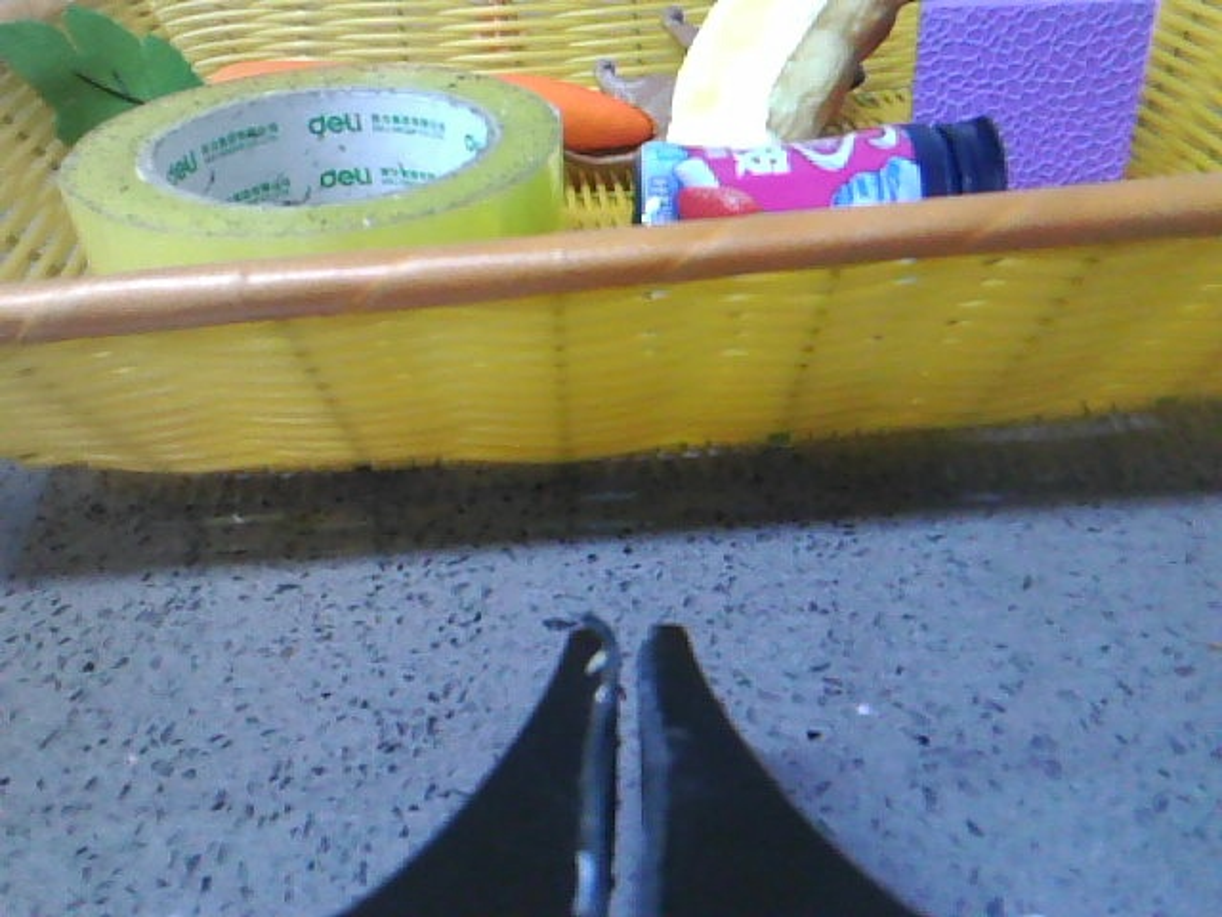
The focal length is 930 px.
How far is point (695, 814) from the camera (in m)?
0.075
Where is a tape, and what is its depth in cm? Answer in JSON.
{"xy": [314, 161], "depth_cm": 26.1}
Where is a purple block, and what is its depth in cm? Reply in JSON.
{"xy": [1032, 81], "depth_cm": 26.2}
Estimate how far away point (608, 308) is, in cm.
15.0
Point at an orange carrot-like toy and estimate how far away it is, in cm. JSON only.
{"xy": [575, 109], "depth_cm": 31.4}
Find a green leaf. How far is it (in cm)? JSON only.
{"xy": [98, 58], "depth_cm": 29.2}
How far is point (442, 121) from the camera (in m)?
0.250
